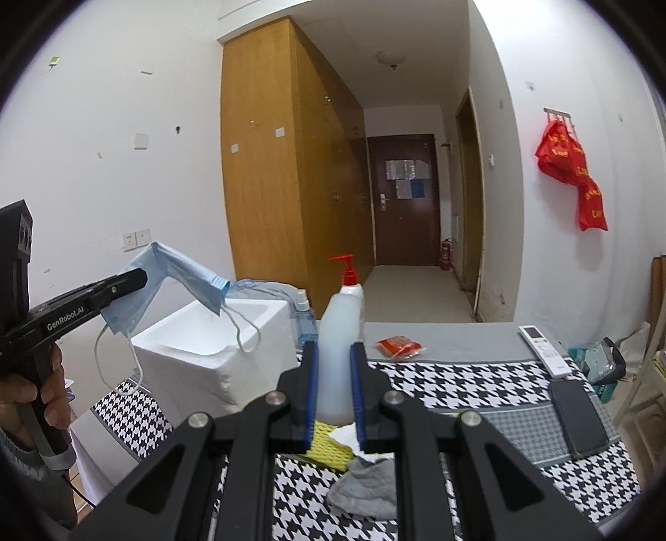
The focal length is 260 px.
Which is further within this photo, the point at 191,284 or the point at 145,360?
the point at 145,360

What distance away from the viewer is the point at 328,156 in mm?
1920

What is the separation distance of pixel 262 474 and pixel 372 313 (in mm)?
2420

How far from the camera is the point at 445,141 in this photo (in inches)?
122.80

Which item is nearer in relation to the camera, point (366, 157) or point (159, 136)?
point (159, 136)

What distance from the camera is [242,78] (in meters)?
1.287

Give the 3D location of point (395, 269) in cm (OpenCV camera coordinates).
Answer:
(92.5, -20.7, 376.7)

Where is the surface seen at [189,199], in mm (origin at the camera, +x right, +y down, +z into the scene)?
(-877, -508, 1311)

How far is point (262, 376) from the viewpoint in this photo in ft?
0.934

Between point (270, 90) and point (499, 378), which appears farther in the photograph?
point (270, 90)

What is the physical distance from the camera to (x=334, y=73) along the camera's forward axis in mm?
2013

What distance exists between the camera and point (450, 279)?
3.125 meters

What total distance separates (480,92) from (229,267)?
228.7 cm

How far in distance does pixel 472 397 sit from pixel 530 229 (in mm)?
1151

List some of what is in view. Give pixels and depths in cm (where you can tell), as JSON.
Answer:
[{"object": "phone", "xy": [579, 416]}, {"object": "remote", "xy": [543, 350], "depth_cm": 36.2}, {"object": "houndstooth-covered table", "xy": [479, 387], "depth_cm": 34.8}, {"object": "red packet", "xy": [398, 346], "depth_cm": 46.5}, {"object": "white soft cylinder", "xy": [338, 358], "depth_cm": 11.2}, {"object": "foam box", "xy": [208, 358], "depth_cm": 22.5}]

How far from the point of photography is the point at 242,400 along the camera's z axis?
0.239 meters

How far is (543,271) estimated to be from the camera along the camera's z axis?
104.3 centimetres

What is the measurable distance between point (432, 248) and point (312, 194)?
8.742 feet
